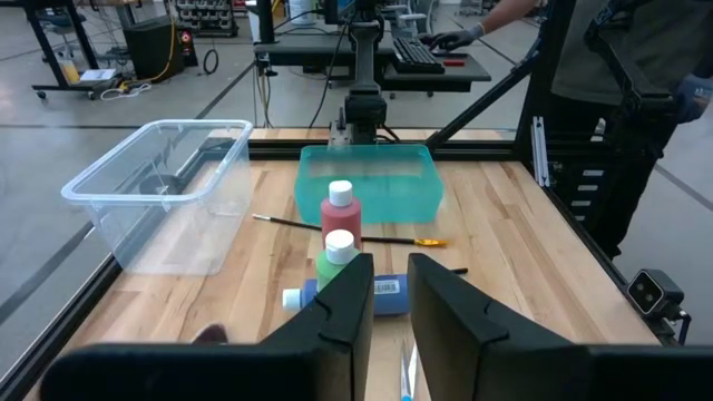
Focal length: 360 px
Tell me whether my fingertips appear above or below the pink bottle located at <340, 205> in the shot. below
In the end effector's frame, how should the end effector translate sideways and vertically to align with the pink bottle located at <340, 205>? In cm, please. left 3.4 centimetres, down 9.0 centimetres
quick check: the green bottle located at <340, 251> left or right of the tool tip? left
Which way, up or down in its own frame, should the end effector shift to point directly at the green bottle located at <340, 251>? down
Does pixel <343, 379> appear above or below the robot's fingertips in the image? below
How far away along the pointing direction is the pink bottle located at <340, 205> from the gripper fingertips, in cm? 30.1 centimetres
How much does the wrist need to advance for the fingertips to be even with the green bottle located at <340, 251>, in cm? 20.2 centimetres
